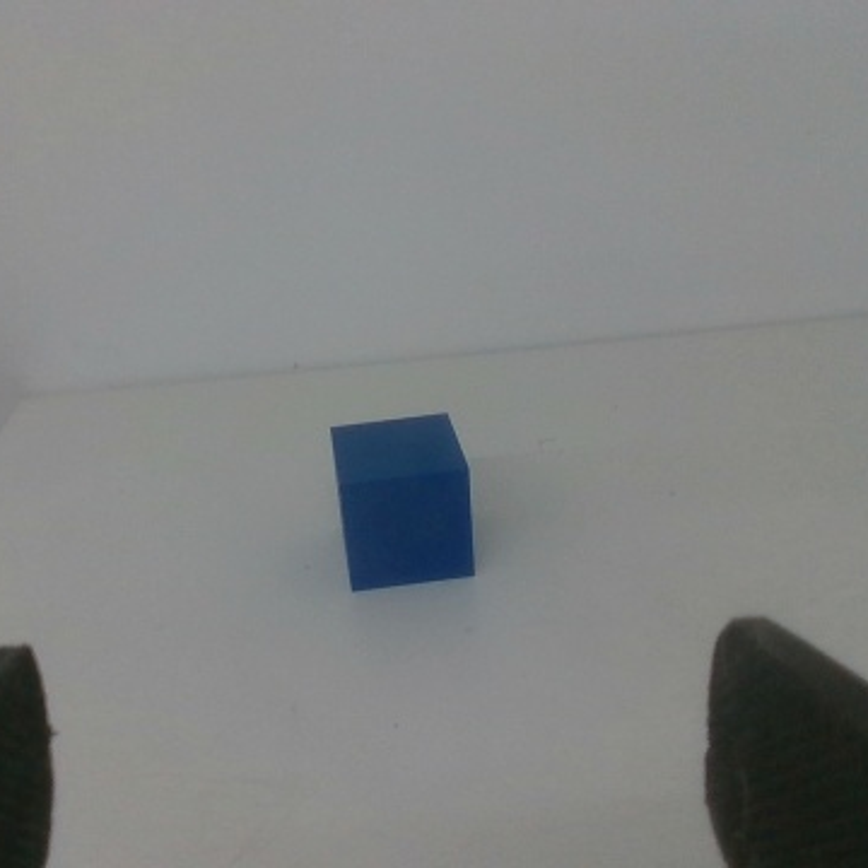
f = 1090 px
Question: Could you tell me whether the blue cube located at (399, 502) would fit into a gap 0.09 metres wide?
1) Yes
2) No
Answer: 1)

